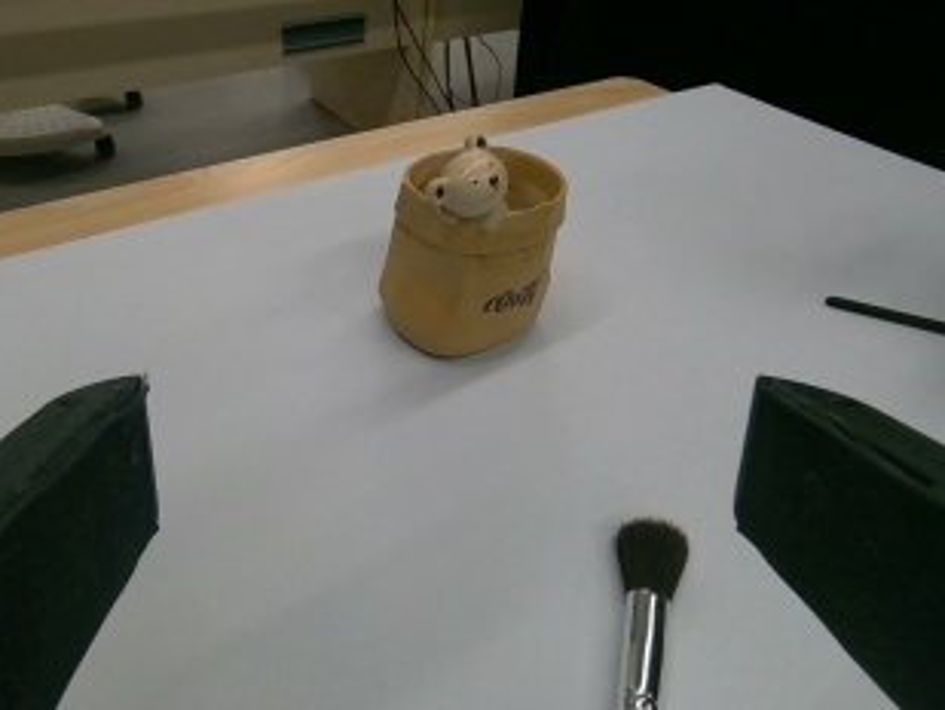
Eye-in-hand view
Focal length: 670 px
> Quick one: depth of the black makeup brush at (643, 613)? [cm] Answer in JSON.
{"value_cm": 22.0}
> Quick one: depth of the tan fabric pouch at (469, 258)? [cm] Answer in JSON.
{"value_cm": 28.8}
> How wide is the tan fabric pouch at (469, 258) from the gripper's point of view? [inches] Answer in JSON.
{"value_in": 3.0}
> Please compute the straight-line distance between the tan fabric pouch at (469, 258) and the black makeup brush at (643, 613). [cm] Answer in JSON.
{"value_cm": 15.4}
